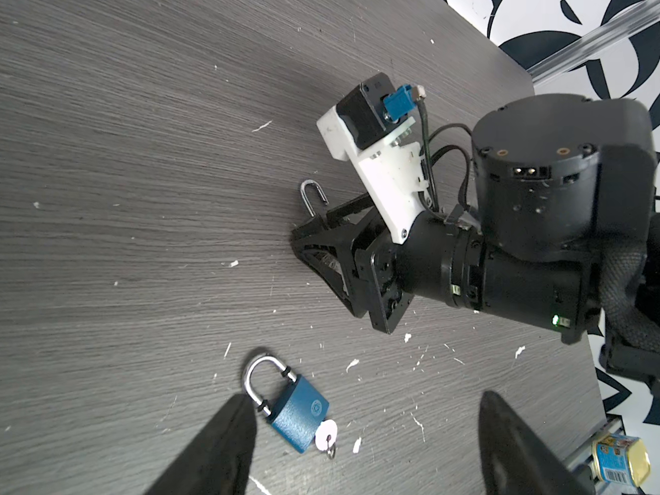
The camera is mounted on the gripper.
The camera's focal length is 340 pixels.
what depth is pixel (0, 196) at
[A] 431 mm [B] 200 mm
[B] 200 mm
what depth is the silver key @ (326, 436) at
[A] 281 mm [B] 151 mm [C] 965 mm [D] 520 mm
[A] 281 mm
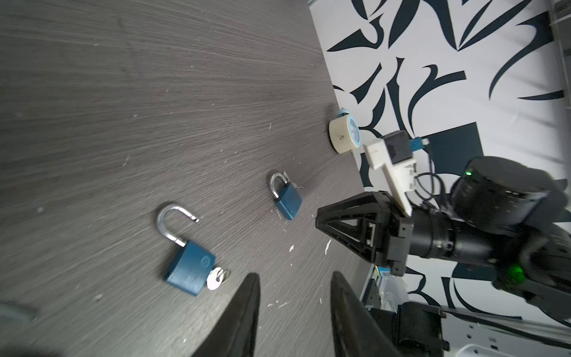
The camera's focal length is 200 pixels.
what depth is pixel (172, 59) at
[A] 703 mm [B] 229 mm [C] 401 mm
[B] 229 mm
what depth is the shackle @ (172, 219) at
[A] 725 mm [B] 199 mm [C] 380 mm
[B] 199 mm
